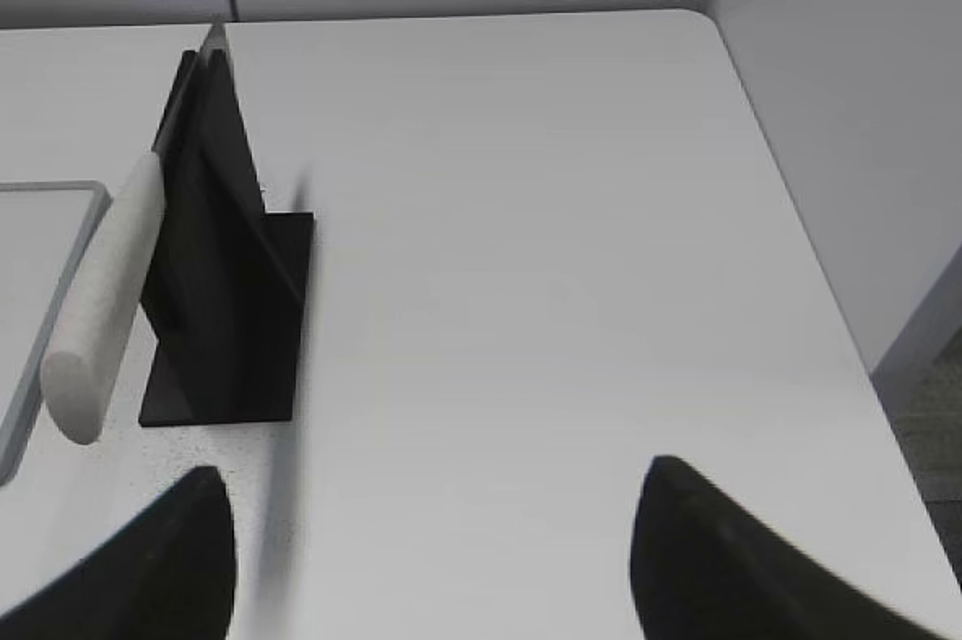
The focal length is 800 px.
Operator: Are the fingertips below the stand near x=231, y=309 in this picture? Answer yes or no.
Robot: yes
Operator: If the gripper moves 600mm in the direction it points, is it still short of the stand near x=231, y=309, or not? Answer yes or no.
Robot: no
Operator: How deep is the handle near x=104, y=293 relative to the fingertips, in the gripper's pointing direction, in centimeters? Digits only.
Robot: 15.9
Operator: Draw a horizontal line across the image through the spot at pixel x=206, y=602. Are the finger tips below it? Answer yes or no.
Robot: no
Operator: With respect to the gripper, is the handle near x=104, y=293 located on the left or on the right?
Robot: left
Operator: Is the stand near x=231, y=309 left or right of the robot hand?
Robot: left
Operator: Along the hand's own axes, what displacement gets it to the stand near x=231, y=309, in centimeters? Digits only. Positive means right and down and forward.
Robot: (-10.0, 7.2, 28.6)
